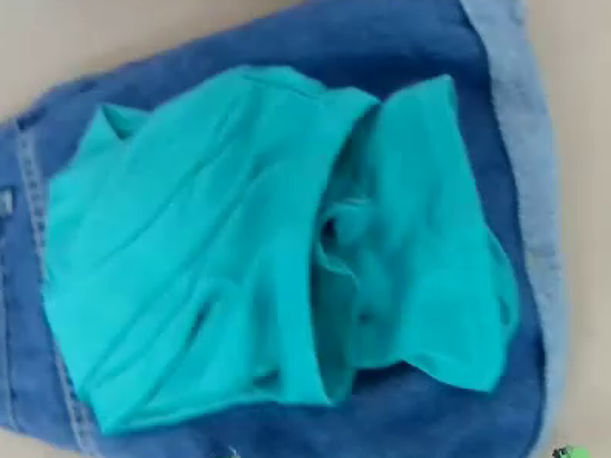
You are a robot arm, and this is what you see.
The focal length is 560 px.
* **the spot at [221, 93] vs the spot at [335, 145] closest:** the spot at [335, 145]
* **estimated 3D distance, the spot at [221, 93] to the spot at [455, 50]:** 104 mm
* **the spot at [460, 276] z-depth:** 203 mm
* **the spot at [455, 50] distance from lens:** 230 mm
